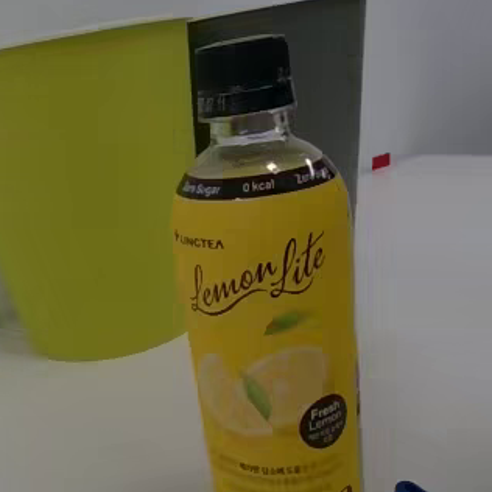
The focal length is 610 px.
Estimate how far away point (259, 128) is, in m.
0.19
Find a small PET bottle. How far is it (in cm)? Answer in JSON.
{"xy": [271, 352], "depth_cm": 20.6}
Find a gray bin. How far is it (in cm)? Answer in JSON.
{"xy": [321, 66], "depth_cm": 50.4}
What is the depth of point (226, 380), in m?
0.22
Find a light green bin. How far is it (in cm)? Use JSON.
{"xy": [72, 181], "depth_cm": 41.1}
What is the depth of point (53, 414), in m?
0.41
